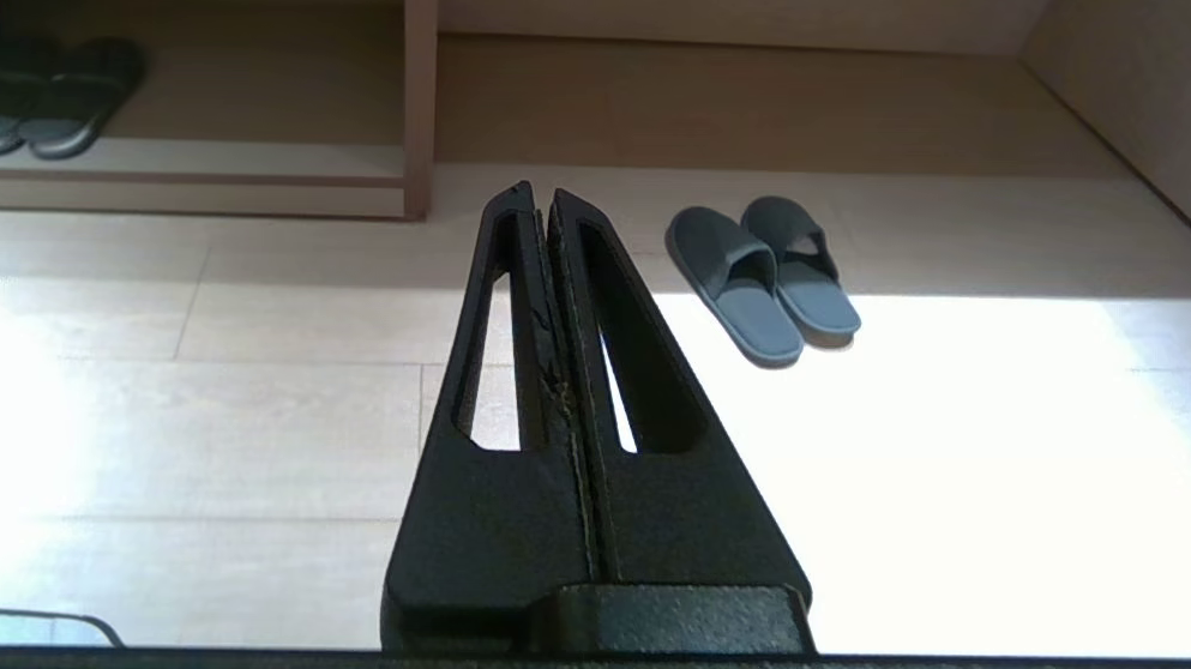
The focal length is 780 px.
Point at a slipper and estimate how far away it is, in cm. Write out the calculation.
Position in the image: (727, 263)
Opposite edges: (686, 209), (798, 355)
Size in pixels = √((798 - 686)² + (355 - 209)²) = 184 px
True size ≈ 25.5 cm
Distance from the camera = focal length × true size / size in pixels = 780 × 25.5 / 184 = 108.1 cm
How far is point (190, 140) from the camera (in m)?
1.077
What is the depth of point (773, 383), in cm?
92.9
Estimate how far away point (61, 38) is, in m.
1.241
